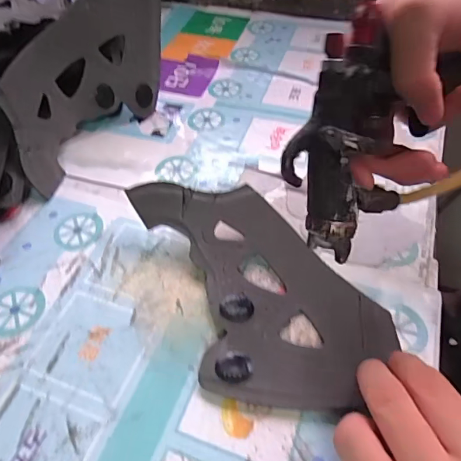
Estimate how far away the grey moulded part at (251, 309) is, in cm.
31.3
